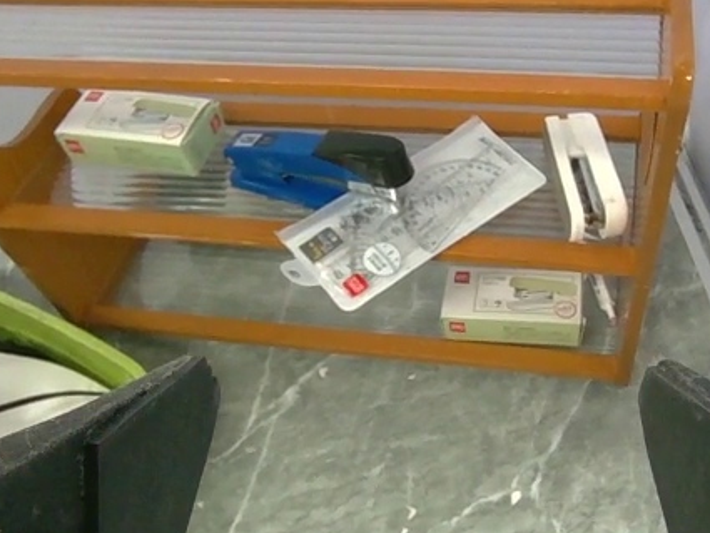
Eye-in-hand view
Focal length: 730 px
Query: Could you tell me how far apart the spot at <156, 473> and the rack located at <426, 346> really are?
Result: 484 millimetres
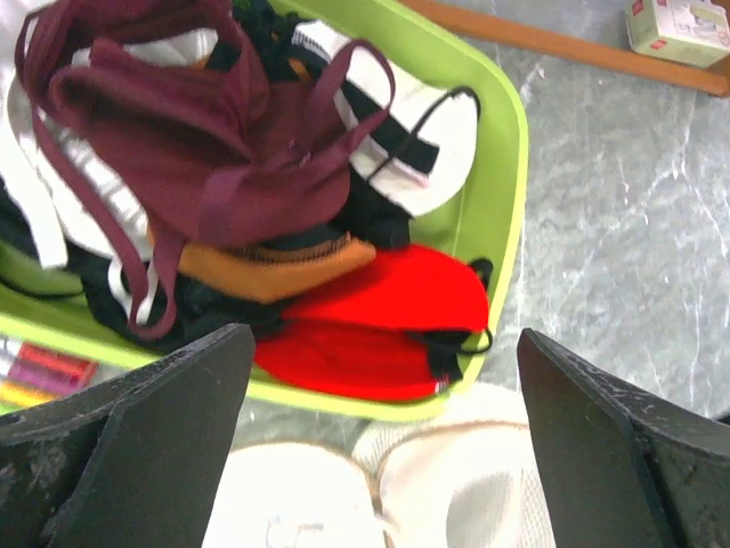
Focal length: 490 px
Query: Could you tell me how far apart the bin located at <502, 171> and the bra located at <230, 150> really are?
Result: 212 millimetres
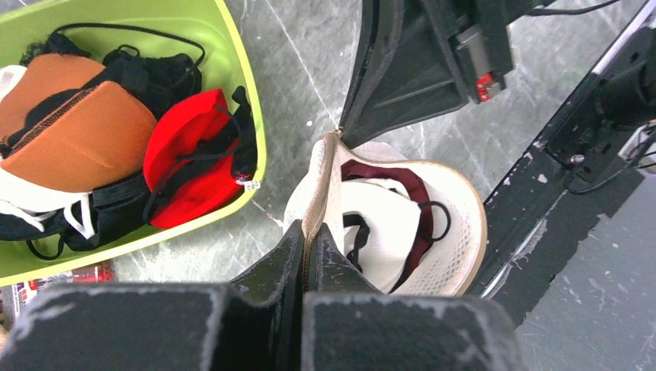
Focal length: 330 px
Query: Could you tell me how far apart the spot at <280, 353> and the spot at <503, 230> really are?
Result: 397 millimetres
